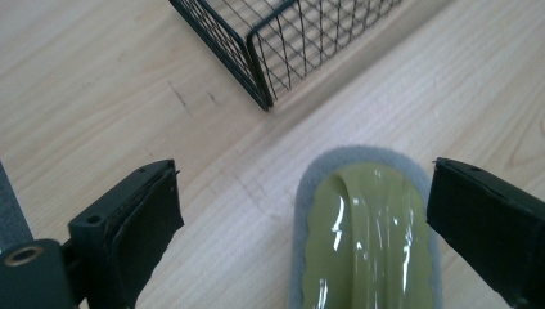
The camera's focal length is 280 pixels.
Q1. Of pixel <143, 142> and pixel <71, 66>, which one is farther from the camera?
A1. pixel <71, 66>

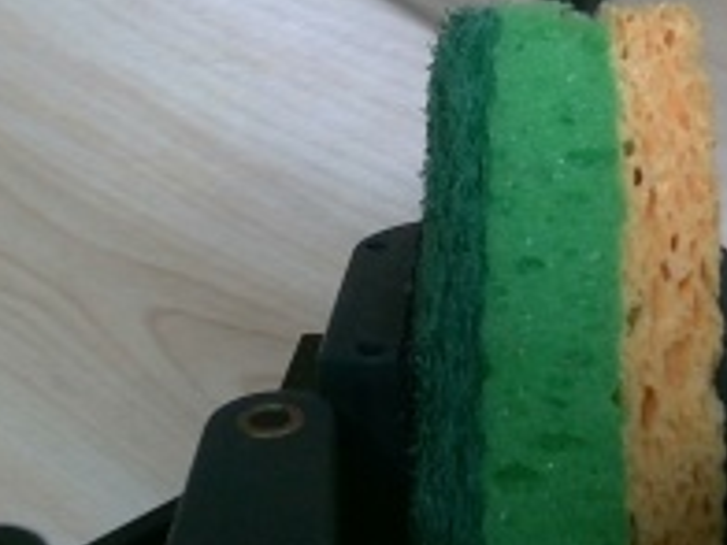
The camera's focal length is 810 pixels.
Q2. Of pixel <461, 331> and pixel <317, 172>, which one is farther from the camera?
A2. pixel <317, 172>

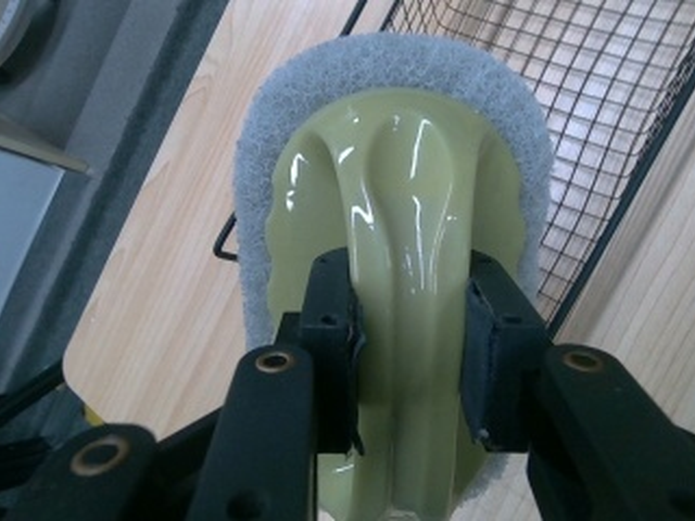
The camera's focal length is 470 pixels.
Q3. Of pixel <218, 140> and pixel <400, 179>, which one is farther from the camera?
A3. pixel <218, 140>

